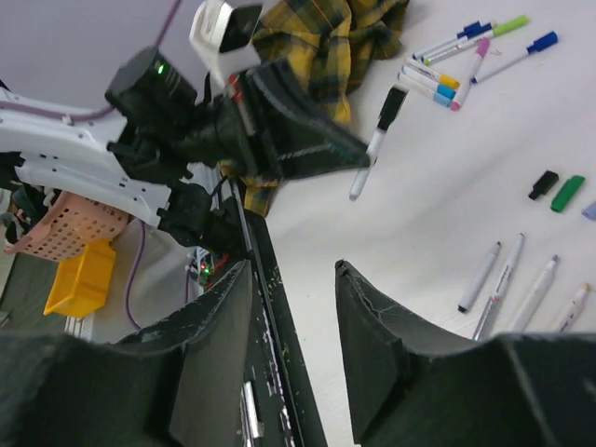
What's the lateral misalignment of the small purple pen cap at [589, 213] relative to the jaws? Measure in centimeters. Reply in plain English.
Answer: Roughly 28.3 cm right for the small purple pen cap at [589, 213].
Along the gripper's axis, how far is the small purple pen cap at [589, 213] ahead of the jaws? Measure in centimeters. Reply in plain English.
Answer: 14.4 cm in the pointing direction.
